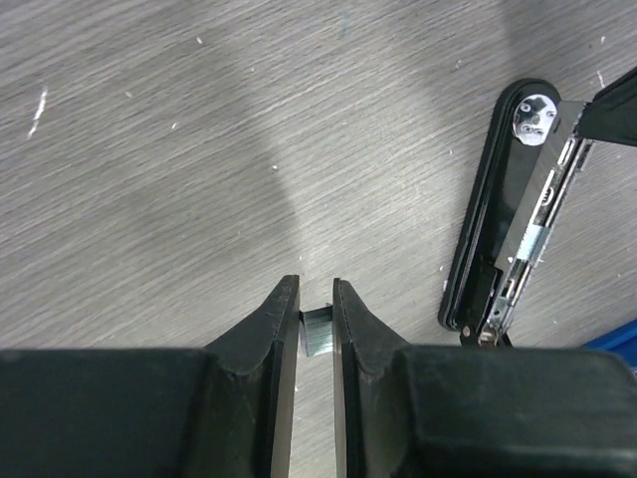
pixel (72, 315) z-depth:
21 cm
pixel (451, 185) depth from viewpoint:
23 cm
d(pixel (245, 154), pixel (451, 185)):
12 cm
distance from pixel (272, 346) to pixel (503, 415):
6 cm
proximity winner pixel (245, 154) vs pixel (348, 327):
Pixel (348, 327)
